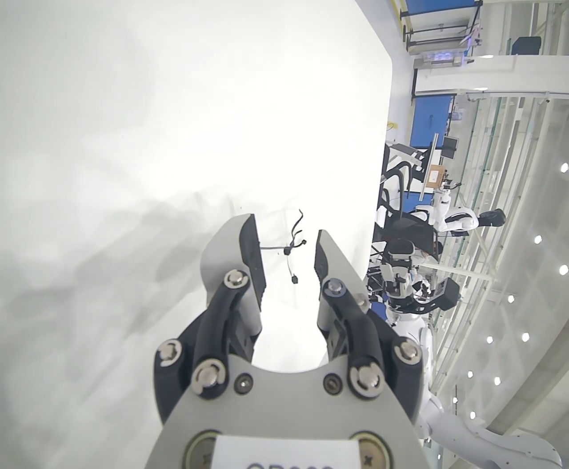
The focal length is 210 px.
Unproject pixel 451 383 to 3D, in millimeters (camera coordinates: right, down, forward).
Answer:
(4080, 3755, 5008)

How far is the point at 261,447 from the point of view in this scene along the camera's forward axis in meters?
0.044

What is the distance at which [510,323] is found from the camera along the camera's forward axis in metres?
4.147

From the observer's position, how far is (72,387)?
83mm

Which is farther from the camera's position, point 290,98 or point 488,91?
point 488,91

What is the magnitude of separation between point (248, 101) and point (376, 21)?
319.3 centimetres

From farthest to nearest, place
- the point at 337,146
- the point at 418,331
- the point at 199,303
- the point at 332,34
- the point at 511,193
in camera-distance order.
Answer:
the point at 511,193 > the point at 418,331 > the point at 337,146 > the point at 332,34 > the point at 199,303

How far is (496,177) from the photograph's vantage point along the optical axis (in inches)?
169.25

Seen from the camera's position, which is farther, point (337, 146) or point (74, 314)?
point (337, 146)

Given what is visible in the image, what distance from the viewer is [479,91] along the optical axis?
11.469ft

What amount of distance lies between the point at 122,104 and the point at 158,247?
0.209 feet

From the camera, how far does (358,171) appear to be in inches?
15.52

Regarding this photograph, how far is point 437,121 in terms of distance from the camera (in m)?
4.269

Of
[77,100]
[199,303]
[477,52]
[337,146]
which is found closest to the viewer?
[77,100]

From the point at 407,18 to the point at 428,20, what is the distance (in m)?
0.300

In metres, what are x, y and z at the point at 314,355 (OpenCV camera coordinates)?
(0.045, 0.222, 0.387)

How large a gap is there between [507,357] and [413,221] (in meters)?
5.360

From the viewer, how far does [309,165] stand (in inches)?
9.00

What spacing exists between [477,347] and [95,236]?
278.95 inches

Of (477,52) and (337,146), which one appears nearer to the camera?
(337,146)

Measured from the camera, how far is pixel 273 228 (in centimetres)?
19.6

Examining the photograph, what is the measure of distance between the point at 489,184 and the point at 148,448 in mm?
6346

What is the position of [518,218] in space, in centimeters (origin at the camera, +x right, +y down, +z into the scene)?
(484.1, -34.9, 415.1)
